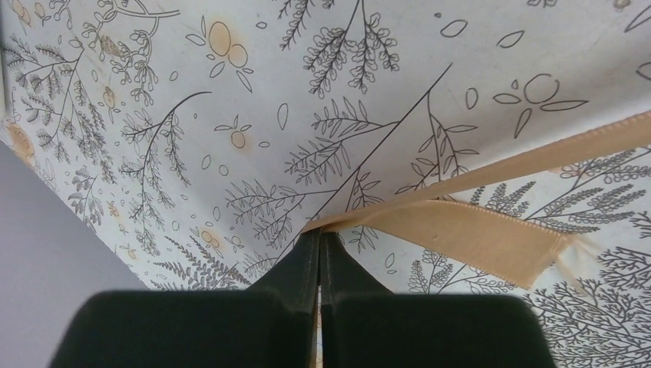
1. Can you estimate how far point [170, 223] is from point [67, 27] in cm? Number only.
11.9
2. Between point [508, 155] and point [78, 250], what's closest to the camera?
point [508, 155]
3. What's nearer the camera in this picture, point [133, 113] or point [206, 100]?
point [206, 100]
